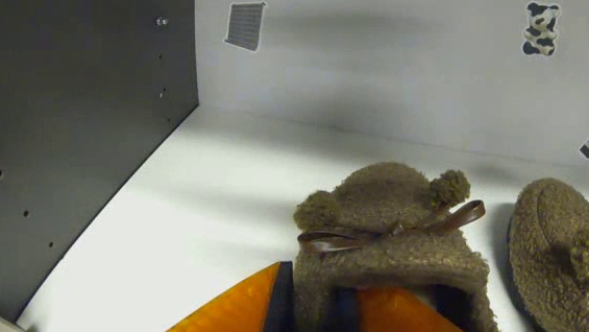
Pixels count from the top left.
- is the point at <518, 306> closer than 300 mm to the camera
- Yes
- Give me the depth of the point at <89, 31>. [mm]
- 150 mm
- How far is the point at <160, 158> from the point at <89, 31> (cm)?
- 13.1 cm
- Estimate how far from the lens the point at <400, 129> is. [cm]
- 31.4 cm
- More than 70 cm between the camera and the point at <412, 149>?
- No
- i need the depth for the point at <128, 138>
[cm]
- 22.3 cm
